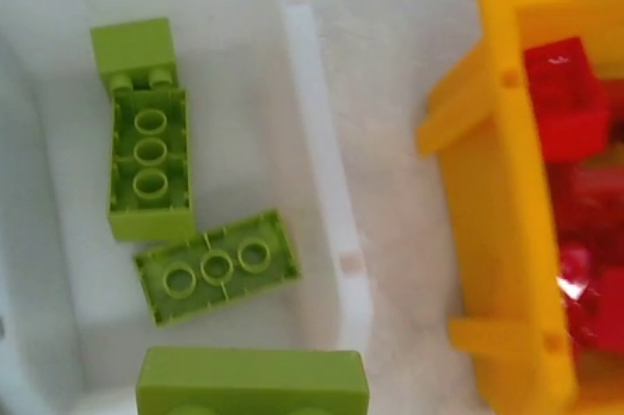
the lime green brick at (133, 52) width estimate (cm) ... 3
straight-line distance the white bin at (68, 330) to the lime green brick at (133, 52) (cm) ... 11
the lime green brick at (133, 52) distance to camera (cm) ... 22
